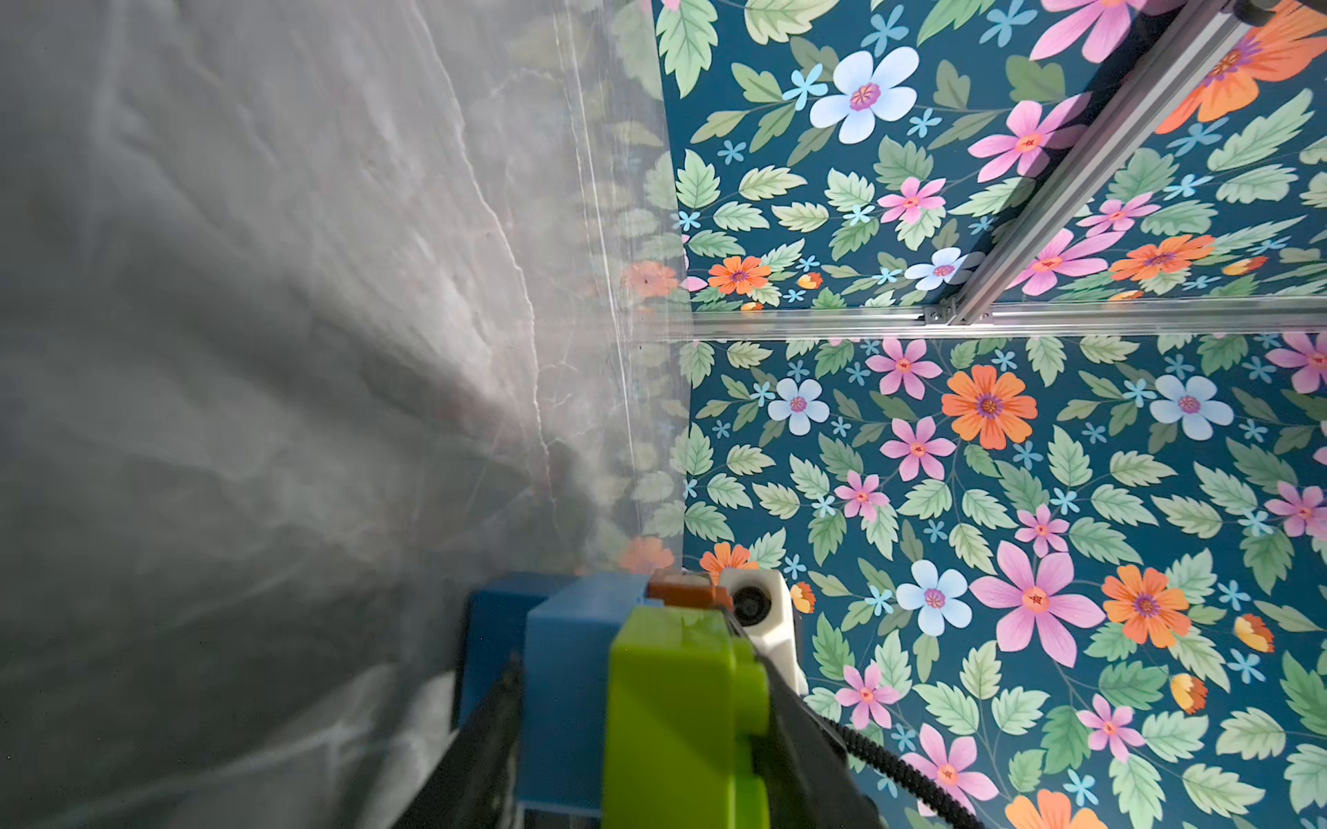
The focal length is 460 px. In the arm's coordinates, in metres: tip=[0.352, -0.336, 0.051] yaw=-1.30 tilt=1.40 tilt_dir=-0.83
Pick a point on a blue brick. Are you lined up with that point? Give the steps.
Blue brick: at (569, 690)
Where the gripper would land if it went straight down: (472, 662)
Error right in the image ≈ -0.020 m, ignoring height (the point only appears right of the landing spot because of the viewpoint)
Error up in the image ≈ 0.008 m, ignoring height (the point only appears below the landing spot because of the viewpoint)
Image right, in the arm's axes = (cos(yaw), sin(yaw)) = (cos(-1.30), sin(-1.30)) = (0.267, -0.964)
Image up, in the arm's axes = (-sin(yaw), cos(yaw)) = (0.964, 0.267)
Move = error right × image right + error up × image up = -0.020 × (0.267, -0.964) + 0.008 × (0.964, 0.267) = (0.002, 0.021) m
Target = tip + move = (0.352, -0.336) + (0.002, 0.021) = (0.354, -0.315) m
Distance to move = √(0.002² + 0.021²) = 0.021 m
Lined up (within 0.02 m)? 0.021 ≥ 0.02, so no
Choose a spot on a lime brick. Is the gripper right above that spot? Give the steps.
Lime brick: at (681, 717)
Where the gripper would land if it went straight down: (472, 662)
Error right in the image ≈ -0.029 m, ignoring height (the point only appears right of the landing spot because of the viewpoint)
Error up in the image ≈ 0.011 m, ignoring height (the point only appears below the landing spot because of the viewpoint)
Image right, in the arm's axes = (cos(yaw), sin(yaw)) = (cos(-1.30), sin(-1.30)) = (0.267, -0.964)
Image up, in the arm's axes = (-sin(yaw), cos(yaw)) = (0.964, 0.267)
Move = error right × image right + error up × image up = -0.029 × (0.267, -0.964) + 0.011 × (0.964, 0.267) = (0.003, 0.031) m
Target = tip + move = (0.352, -0.336) + (0.003, 0.031) = (0.355, -0.305) m
Distance to move = √(0.003² + 0.031²) = 0.031 m
Lined up (within 0.02 m)? 0.031 ≥ 0.02, so no
